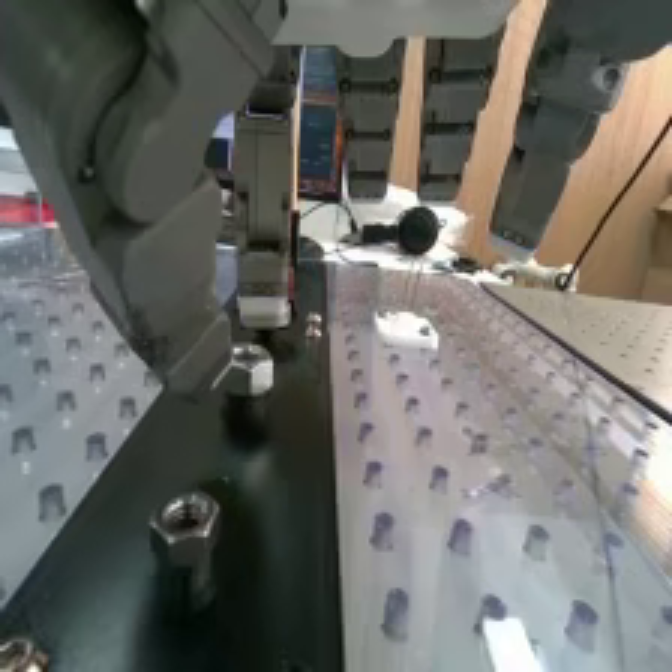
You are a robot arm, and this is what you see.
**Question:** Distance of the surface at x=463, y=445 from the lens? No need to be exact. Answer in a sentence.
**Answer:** The surface at x=463, y=445 lies at roughly 17 cm from the camera.

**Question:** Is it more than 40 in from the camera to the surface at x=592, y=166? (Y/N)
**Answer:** Y

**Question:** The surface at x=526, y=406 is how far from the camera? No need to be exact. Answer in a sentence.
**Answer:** Measured from the camera, the surface at x=526, y=406 is 21 cm away.

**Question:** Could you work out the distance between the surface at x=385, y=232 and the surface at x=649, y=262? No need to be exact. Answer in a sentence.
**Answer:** Measured in 3D, the distance from the surface at x=385, y=232 to the surface at x=649, y=262 is 268 cm.

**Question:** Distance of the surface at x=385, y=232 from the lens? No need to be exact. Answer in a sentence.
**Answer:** From the viewpoint of this photo, the surface at x=385, y=232 is 113 cm away.

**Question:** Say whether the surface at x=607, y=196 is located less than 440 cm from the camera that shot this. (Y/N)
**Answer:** Y

